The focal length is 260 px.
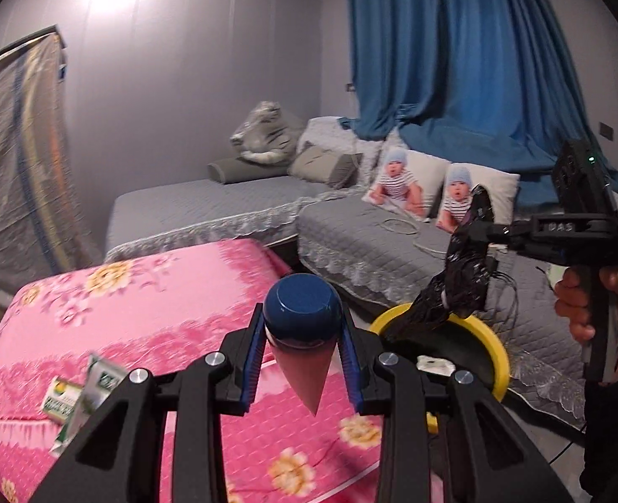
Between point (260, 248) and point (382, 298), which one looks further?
point (382, 298)

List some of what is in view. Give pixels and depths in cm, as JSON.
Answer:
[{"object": "grey L-shaped sofa", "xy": [366, 231], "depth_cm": 105.4}, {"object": "bag", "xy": [466, 265], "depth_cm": 23.0}, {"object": "bin", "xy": [500, 349], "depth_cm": 35.0}, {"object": "dark blue cap", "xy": [302, 311], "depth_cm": 9.8}, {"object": "pink flowered table", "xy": [156, 307], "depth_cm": 39.2}]

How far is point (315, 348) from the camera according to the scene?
10.3cm

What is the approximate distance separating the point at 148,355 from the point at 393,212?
1222 mm

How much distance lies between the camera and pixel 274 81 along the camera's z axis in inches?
75.38

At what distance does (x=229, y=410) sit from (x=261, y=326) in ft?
0.136

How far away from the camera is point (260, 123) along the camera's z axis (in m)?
1.730

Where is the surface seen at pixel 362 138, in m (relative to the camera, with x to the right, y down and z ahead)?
(0.383, -0.794, 1.679)

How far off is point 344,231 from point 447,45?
150.2 centimetres

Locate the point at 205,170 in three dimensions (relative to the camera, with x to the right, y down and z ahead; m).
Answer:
(-0.830, -0.647, 1.876)

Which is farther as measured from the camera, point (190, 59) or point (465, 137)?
point (190, 59)

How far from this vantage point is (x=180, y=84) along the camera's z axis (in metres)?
1.440

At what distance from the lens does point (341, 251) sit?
1.111 meters

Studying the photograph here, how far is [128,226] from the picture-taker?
3.314ft

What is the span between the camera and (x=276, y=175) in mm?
1953

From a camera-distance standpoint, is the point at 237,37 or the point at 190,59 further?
the point at 237,37

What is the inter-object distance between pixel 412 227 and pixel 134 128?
6.189 ft

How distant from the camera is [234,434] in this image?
0.219 meters
